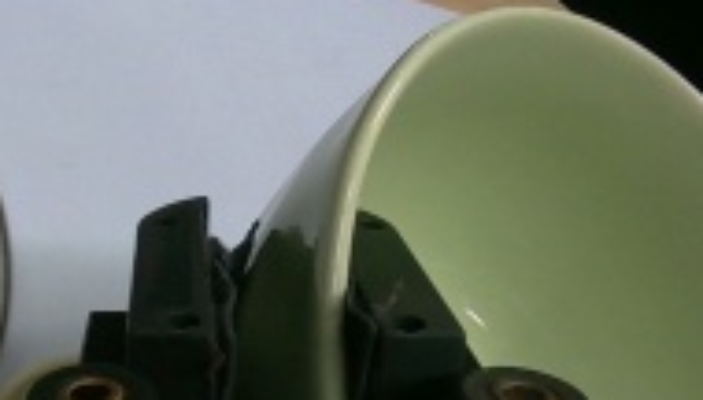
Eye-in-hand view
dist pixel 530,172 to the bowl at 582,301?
about 35 millimeters
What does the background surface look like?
It is a plain, pale surface that looks white or bluish-grey.
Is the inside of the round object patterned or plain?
It is plain, smooth and glossy, with a small bright glint of light.
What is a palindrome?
A palindrome is a word or phrase that reads the same forwards and backwards, such as "level".
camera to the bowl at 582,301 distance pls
about 203 millimeters
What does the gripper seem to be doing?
It seems to be gripping a green bowl by its rim.
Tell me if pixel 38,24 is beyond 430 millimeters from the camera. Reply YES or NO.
NO
